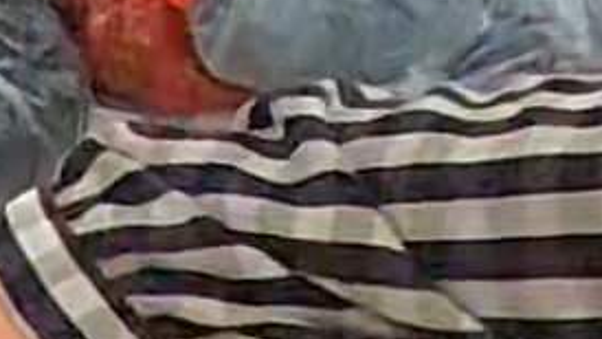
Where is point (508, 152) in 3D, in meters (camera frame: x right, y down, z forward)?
(0.043, -0.003, 0.277)

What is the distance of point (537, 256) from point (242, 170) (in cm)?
7.8

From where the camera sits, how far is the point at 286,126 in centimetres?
31.7

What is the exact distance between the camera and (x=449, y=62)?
107.7 centimetres

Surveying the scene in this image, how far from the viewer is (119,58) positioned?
1.12 metres

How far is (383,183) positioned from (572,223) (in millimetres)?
47

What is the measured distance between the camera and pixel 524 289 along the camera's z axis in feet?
0.90

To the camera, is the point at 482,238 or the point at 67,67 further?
the point at 67,67

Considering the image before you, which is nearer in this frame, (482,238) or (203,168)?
(482,238)

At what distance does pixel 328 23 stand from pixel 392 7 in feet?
0.16

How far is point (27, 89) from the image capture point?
1080 millimetres

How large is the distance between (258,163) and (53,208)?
0.165 ft

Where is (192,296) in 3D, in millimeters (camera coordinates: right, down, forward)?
(-24, 28, 302)

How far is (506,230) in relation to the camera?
0.28 meters

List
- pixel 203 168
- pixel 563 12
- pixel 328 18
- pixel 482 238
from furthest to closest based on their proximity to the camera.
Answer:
pixel 563 12
pixel 328 18
pixel 203 168
pixel 482 238

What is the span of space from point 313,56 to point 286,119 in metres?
0.72

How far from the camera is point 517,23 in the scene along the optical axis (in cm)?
108.4

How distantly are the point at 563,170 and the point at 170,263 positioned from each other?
0.302 feet

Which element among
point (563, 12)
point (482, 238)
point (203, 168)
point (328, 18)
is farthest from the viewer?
point (563, 12)

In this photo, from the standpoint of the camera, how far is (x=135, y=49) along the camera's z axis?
3.631 feet

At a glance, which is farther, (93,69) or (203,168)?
(93,69)

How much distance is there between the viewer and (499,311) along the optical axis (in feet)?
0.91

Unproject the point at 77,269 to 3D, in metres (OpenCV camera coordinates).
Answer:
(-0.051, 0.023, 0.307)
